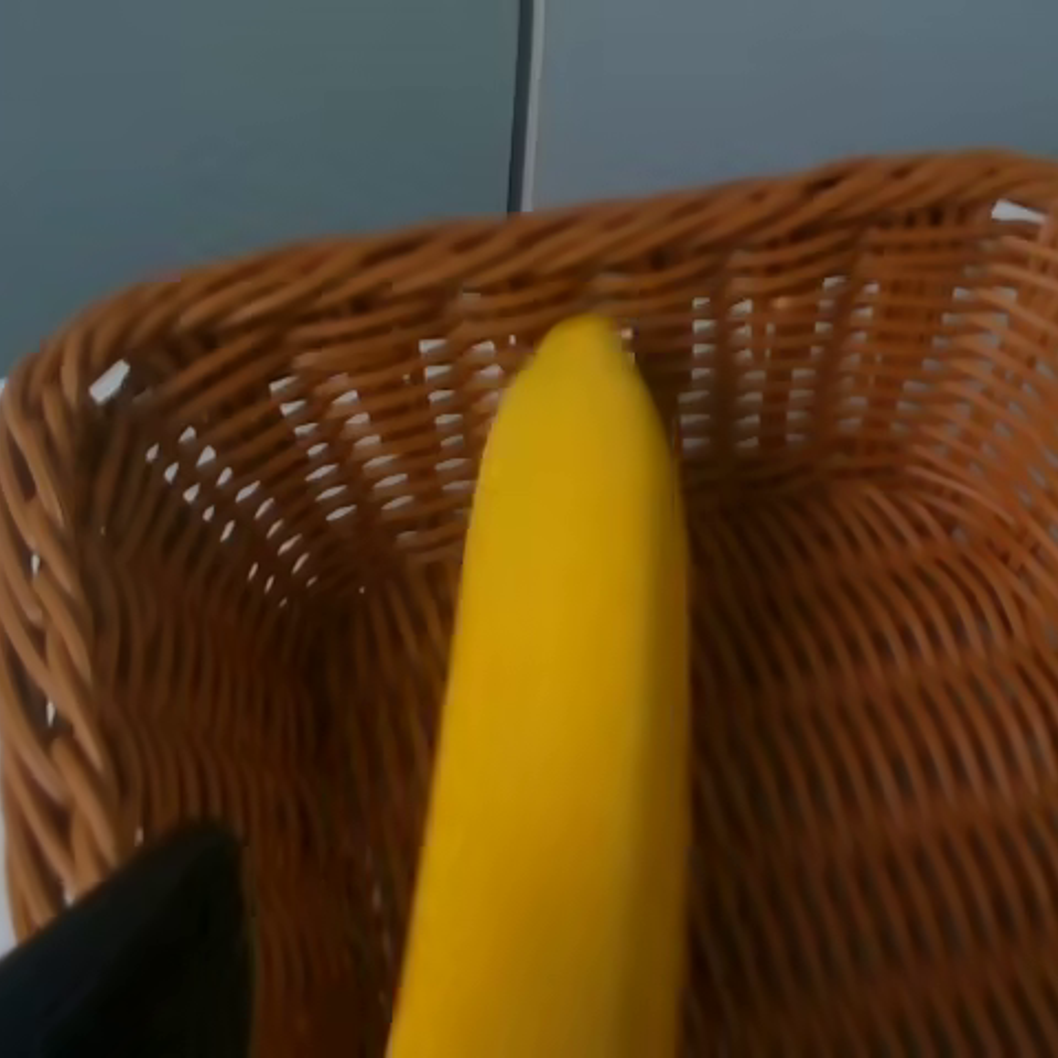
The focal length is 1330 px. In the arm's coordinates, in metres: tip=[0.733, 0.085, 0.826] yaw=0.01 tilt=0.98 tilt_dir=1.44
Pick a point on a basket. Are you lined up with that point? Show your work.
Basket: at (957, 664)
Where the gripper would land, going straight down: (522, 1053)
Gap right in the picture ≈ 0.073 m
Gap up in the picture ≈ 0.064 m
Picture right, in the arm's axes = (cos(yaw), sin(yaw)) = (cos(0.01), sin(0.01)) = (1.000, 0.010)
Picture up, in the arm's axes = (-sin(yaw), cos(yaw)) = (-0.010, 1.000)
Move = gap right · picture right + gap up · picture up = 0.073 · (1.000, 0.010) + 0.064 · (-0.010, 1.000) = (0.072, 0.065) m
Target = tip + move = (0.733, 0.085) + (0.072, 0.065) = (0.805, 0.150) m
Distance to move = √(0.072² + 0.065²) = 0.097 m
Lined up (within 0.02 m)? 0.097 ≥ 0.02, so no
